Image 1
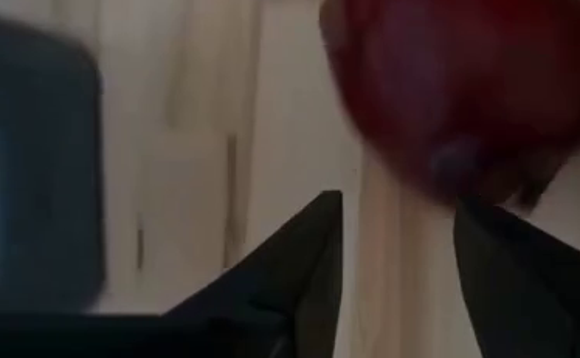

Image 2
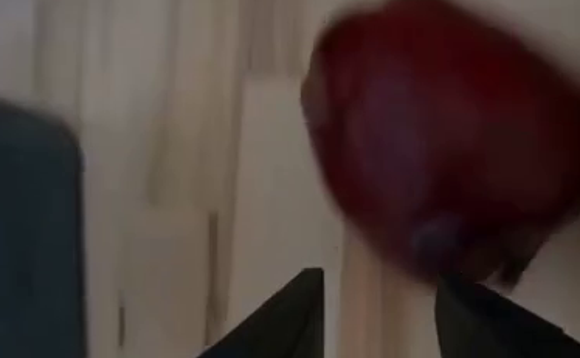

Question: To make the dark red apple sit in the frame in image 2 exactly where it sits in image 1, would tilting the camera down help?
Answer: Yes

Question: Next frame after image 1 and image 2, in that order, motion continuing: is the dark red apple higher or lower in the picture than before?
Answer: Lower

